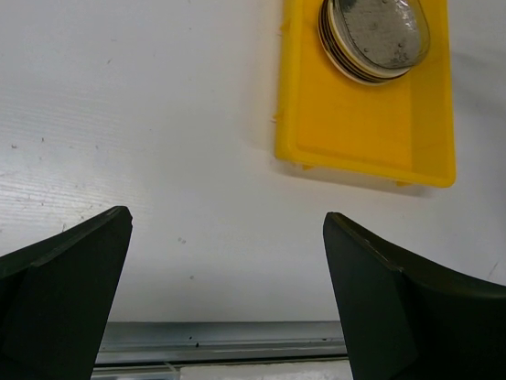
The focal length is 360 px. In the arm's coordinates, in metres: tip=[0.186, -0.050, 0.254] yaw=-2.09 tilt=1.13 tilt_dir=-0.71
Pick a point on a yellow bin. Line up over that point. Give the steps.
Yellow bin: pixel (389, 131)
Where the gripper would land: (149, 237)
Error right in the picture: about 0.324 m
Error up in the picture: about 0.155 m
Picture right, in the arm's axes = (cos(yaw), sin(yaw)) = (cos(-2.09), sin(-2.09)) = (-0.496, -0.868)
Picture up, in the arm's axes = (-sin(yaw), cos(yaw)) = (0.868, -0.496)
Move = error right * picture right + error up * picture up = 0.324 * (-0.496, -0.868) + 0.155 * (0.868, -0.496) = (-0.026, -0.358) m
New position = tip + move = (0.186, -0.050) + (-0.026, -0.358) = (0.160, -0.408) m
Length of the move = sqrt((-0.026)^2 + (-0.358)^2) = 0.359 m
Lined up to begin with (within 0.02 m)? 0.359 >= 0.02, so no
